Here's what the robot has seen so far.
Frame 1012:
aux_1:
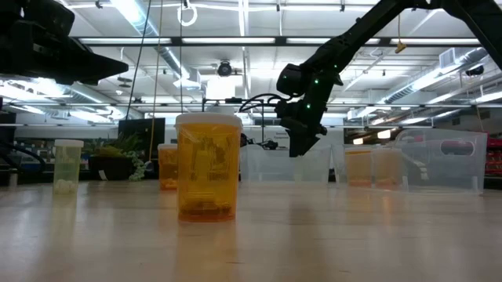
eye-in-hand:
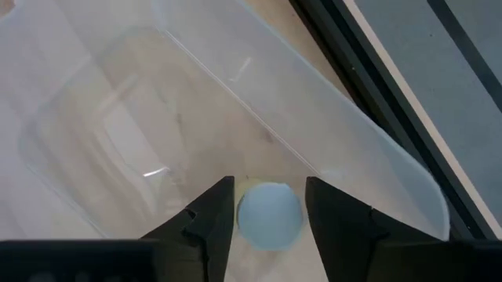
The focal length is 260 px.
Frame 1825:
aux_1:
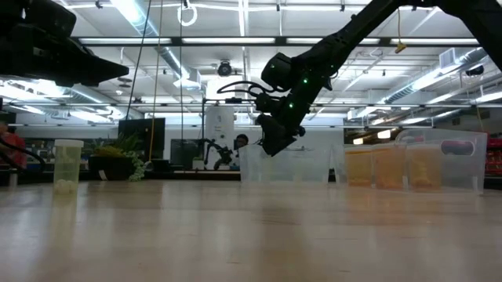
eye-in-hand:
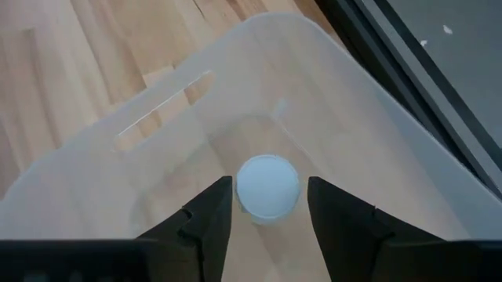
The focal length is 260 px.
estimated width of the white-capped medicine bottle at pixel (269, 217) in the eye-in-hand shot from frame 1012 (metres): 0.025
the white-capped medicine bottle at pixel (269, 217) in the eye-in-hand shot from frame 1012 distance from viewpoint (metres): 0.094
